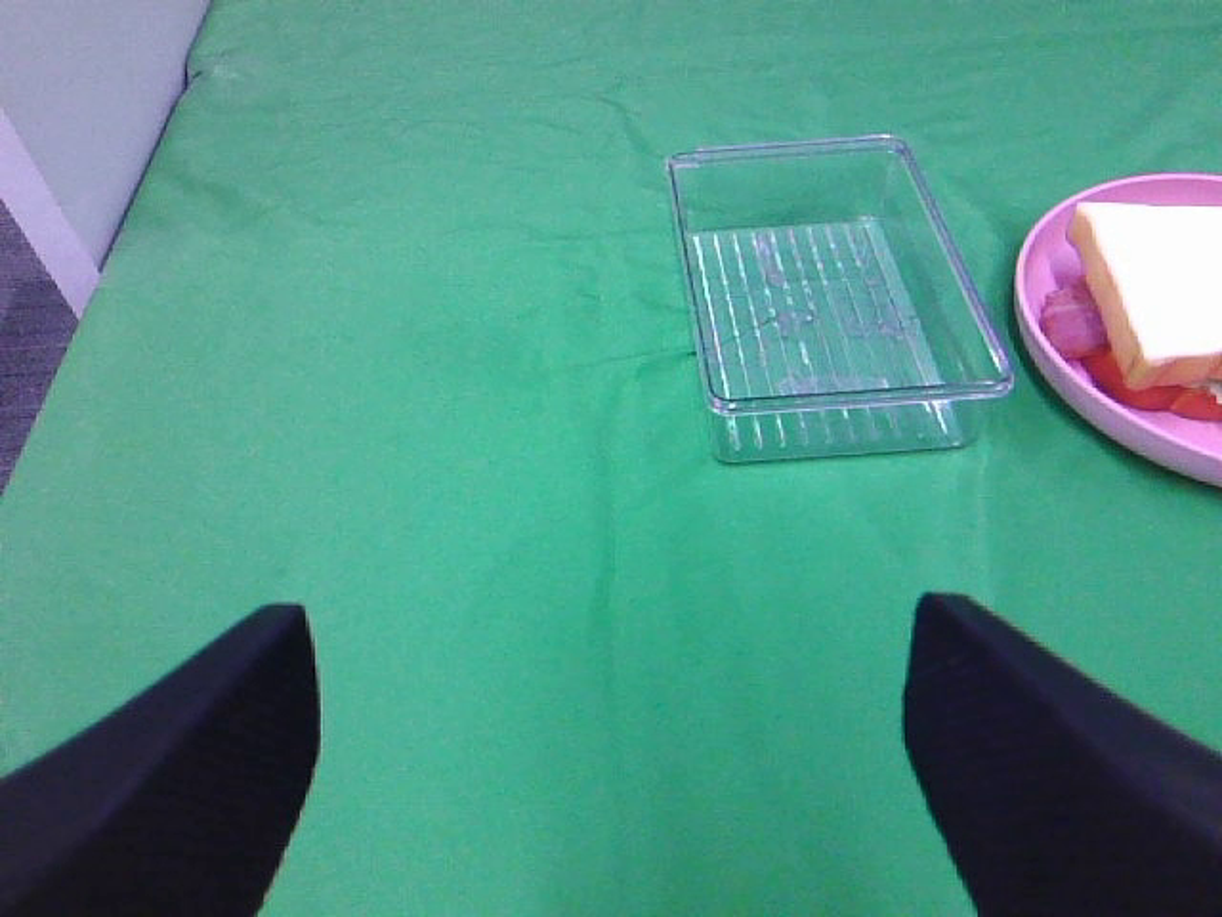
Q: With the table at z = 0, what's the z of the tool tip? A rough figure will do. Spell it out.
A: Twenty-four centimetres.
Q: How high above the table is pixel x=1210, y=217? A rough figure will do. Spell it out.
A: Five centimetres.
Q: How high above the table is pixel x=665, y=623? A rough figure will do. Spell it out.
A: Zero centimetres.
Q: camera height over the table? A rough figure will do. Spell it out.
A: Thirty-five centimetres.
